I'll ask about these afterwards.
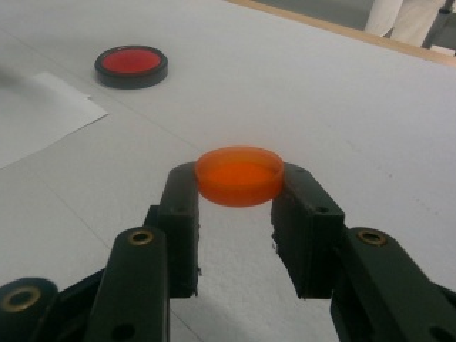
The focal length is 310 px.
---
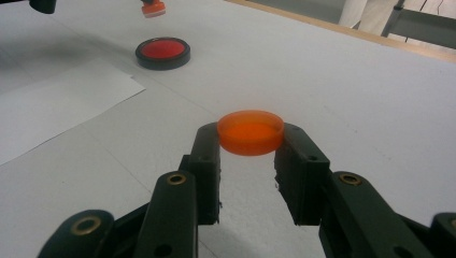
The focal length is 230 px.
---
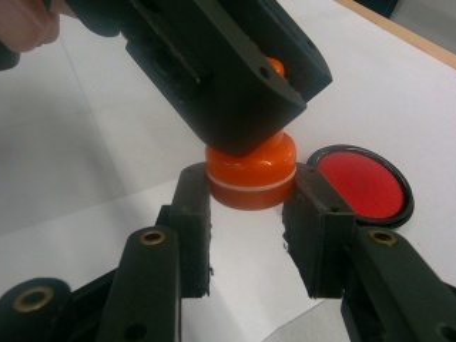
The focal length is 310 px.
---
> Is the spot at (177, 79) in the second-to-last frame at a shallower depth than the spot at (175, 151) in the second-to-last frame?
No.
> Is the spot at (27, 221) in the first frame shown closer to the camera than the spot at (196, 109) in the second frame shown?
Yes.
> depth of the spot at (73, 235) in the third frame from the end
16.4 centimeters.
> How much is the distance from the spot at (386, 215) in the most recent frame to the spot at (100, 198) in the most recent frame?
16.8 centimeters.
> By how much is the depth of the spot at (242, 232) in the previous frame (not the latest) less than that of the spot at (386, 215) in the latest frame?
3.8 centimeters.
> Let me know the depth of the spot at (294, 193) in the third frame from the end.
8.1 centimeters.
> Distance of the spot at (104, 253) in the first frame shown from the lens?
15.8 centimeters.
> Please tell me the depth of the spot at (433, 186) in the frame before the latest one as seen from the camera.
17.2 centimeters.
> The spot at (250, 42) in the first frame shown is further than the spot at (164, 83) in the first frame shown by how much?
8.2 centimeters.
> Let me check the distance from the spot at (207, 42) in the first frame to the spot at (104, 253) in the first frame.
28.5 centimeters.
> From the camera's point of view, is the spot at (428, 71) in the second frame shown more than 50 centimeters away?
No.
